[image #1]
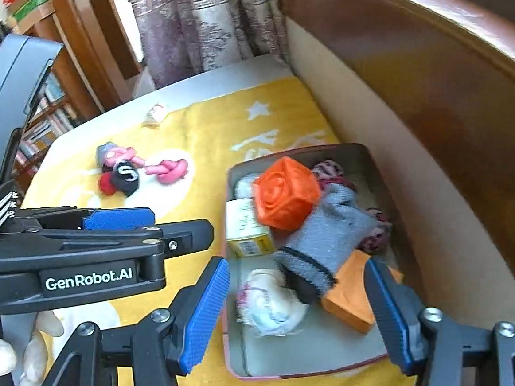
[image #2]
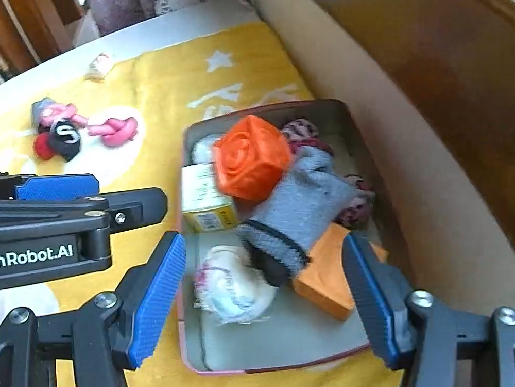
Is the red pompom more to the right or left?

left

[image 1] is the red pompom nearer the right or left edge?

left

